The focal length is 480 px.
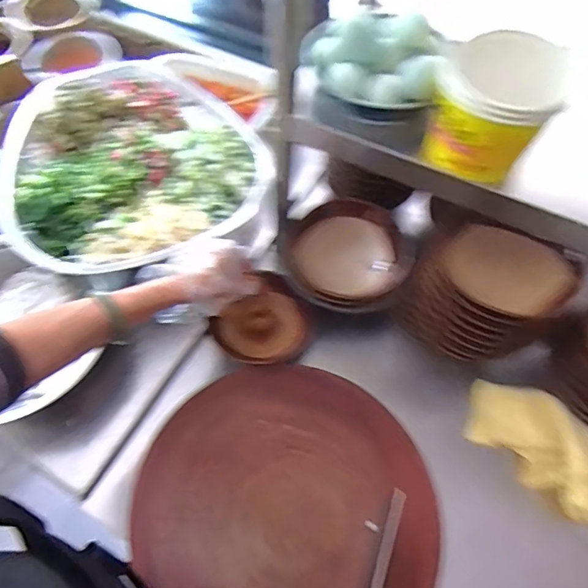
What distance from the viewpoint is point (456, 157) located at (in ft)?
1.807

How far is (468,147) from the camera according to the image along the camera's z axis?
0.530 meters

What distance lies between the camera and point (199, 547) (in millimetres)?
574

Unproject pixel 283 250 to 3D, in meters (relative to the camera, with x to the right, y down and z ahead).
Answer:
(-0.020, -0.072, 0.792)

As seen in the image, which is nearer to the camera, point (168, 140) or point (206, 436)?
point (206, 436)

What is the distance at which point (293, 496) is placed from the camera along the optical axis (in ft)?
2.025

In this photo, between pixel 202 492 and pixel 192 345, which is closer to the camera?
pixel 202 492

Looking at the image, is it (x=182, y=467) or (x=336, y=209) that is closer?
(x=182, y=467)

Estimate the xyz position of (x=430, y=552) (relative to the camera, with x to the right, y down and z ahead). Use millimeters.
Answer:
(162, 314, 589)

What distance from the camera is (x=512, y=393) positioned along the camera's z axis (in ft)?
2.351

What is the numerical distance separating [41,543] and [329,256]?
23.32 inches

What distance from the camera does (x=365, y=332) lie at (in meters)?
0.857

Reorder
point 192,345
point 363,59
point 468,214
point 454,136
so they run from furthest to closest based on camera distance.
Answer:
point 192,345 > point 468,214 > point 363,59 > point 454,136

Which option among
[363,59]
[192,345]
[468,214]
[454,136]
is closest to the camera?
[454,136]

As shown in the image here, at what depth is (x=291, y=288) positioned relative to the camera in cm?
73.5

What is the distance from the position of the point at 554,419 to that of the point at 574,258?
0.722 ft

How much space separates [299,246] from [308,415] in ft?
0.897

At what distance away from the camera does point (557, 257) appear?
64.3cm

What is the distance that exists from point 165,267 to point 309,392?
275 millimetres

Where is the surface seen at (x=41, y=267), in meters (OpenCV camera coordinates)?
(-0.410, -0.042, 0.737)

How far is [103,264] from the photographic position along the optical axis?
62.9cm

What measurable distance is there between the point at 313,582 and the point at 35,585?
1.287 feet

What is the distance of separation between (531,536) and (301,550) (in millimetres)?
430
